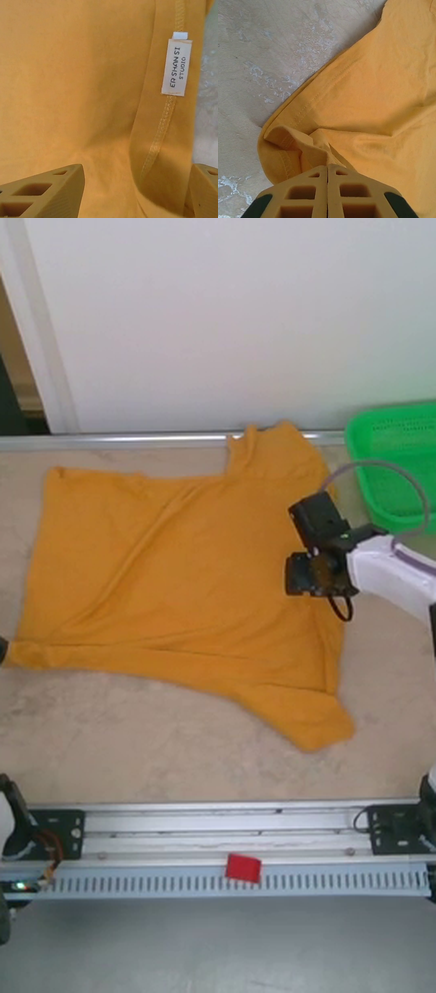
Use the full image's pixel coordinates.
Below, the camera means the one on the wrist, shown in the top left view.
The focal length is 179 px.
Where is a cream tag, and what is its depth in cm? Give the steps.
Position in the image: (176, 67)
Edges: (173, 94), (181, 32)
Span in pixels = √((181 − 173)² + (94 − 32)²) = 63 px
True span ≈ 4.7 cm
Depth = focal length × true span / span in pixels = 179 × 4.7 / 63 = 13.4 cm
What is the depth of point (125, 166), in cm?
13.9
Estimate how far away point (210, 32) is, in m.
0.14
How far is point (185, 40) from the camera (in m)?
0.13
